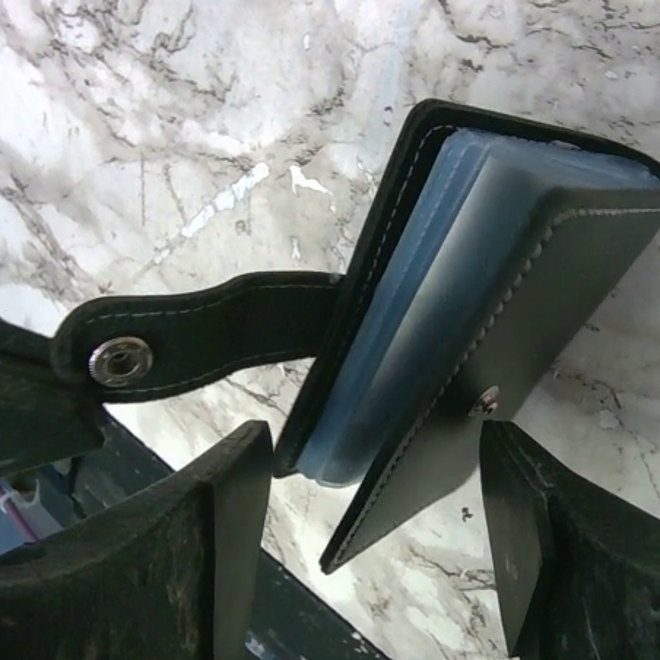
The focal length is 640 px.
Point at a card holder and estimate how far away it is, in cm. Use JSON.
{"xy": [503, 307], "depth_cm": 10.8}
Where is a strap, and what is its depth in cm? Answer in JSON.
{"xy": [253, 321], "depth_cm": 11.7}
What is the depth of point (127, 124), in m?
0.274
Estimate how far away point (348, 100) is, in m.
0.203
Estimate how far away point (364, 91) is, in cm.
19.8
